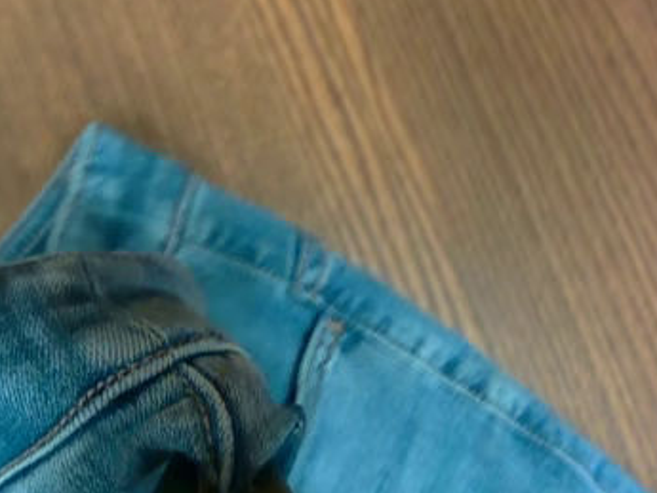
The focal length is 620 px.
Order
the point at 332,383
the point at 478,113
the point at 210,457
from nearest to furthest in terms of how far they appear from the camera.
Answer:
1. the point at 210,457
2. the point at 332,383
3. the point at 478,113

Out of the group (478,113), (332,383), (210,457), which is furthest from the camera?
(478,113)

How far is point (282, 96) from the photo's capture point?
9.36 inches

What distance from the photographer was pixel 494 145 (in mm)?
263

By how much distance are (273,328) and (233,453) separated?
134 millimetres

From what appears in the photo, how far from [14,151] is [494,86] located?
18.9cm

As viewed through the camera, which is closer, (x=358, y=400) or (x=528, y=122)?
(x=358, y=400)

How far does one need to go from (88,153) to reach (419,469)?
0.170 metres

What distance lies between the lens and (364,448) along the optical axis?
0.234m

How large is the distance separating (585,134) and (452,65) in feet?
0.209

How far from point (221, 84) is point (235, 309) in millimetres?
84

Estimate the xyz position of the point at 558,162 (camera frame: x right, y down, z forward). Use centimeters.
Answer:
(9.2, -3.4, 27.1)

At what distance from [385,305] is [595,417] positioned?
99mm

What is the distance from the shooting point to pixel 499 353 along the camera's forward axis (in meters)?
0.255

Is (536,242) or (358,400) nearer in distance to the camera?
(358,400)

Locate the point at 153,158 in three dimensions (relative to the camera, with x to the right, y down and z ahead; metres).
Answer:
(-0.064, -0.032, 0.218)

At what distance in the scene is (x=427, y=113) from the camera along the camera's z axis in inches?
10.04

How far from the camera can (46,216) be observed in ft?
0.676

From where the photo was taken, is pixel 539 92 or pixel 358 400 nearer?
pixel 358 400

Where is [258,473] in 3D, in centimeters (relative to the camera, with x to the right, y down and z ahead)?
(-0.9, 3.0, 8.1)

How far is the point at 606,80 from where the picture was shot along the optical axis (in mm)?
281

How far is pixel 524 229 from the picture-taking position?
0.263 metres

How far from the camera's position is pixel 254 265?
8.83 inches
